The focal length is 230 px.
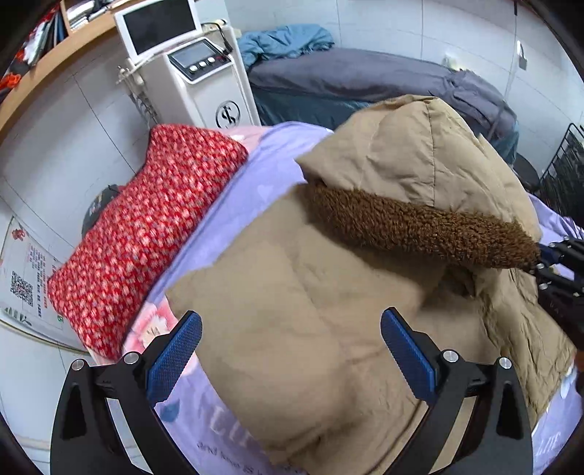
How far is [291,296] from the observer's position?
0.200m

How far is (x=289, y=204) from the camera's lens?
31.1cm

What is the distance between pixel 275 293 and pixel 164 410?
0.260 m

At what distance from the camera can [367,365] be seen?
169 mm

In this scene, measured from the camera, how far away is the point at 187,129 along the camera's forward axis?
0.395 m

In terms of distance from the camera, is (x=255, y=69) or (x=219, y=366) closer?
(x=219, y=366)

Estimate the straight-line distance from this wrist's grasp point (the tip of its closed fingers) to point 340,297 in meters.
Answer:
0.076

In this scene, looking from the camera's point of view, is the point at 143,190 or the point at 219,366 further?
the point at 143,190

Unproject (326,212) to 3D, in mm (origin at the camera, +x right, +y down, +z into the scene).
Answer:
(35, -35, 226)

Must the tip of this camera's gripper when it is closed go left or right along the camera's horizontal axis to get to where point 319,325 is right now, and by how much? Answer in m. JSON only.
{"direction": "right", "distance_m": 0.024}

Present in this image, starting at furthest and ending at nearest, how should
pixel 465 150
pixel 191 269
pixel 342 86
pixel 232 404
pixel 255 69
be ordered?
pixel 255 69
pixel 342 86
pixel 191 269
pixel 232 404
pixel 465 150

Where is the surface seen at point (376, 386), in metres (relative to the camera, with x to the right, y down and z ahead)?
(0.081, 0.136, 0.177)

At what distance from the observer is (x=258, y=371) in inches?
6.72

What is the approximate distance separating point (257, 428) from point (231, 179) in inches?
15.82

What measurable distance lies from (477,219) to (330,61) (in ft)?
3.922

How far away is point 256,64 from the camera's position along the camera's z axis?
3.163 ft

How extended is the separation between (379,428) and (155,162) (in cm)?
56.6

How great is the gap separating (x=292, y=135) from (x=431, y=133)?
0.382 meters

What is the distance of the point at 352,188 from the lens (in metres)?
0.202

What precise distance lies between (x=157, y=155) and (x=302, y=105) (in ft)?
2.763

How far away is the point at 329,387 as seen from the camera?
0.163 m

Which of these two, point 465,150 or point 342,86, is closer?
point 465,150

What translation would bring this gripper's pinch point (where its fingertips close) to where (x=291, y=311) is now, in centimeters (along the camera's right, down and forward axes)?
(-0.1, 2.2, 6.2)

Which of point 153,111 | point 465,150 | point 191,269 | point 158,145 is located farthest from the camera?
point 153,111

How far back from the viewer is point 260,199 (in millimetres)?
392

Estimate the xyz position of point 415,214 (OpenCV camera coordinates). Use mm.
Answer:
(102, -26, 166)

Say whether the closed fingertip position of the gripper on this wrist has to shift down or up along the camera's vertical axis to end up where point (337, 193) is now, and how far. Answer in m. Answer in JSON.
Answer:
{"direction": "up", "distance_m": 0.086}
